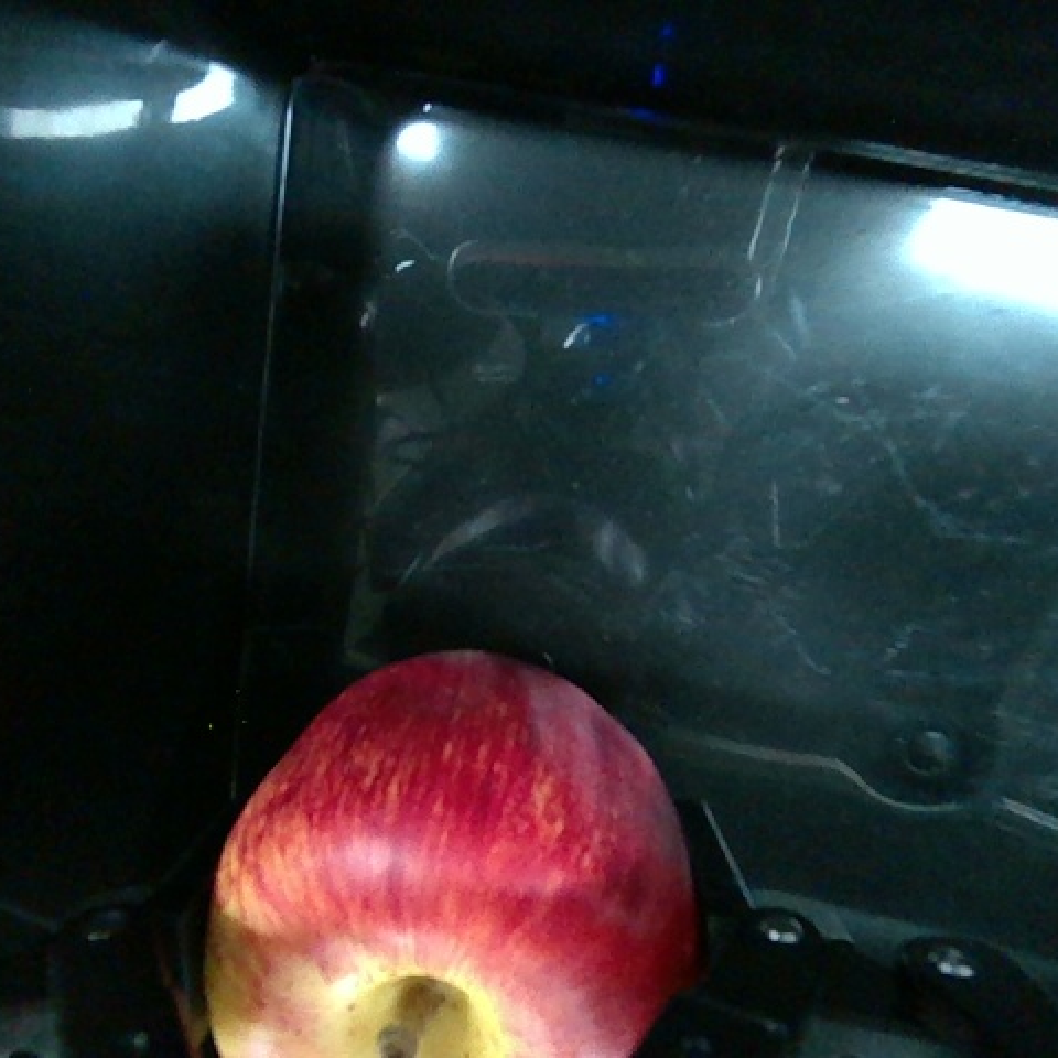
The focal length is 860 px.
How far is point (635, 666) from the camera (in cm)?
17.7
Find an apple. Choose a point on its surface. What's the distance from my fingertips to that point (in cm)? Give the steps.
Where the fingertips would meet: at (467, 861), depth ≈ 16.4 cm
Apple: at (452, 871), depth ≈ 10.7 cm
Ahead = object depth − fingertip depth = 10.7 − 16.4 = -5.7 cm
Right of the fingertips ≈ 0.2 cm
Down from the fingertips ≈ -2.0 cm
Straight-line distance = √(ahead² + right² + down²) = √((-5.7)² + 0.2² + (-2.0)²) = 6.0 cm
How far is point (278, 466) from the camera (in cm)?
17.3
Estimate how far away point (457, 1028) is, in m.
0.11
